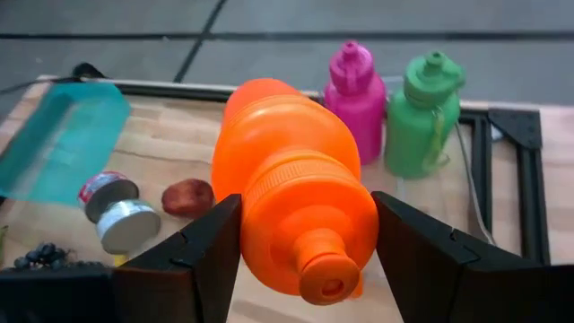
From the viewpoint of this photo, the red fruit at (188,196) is 16.9 in away.
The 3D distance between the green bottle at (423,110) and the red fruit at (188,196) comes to 13.0 in.
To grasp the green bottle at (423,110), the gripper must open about 2.7 in.
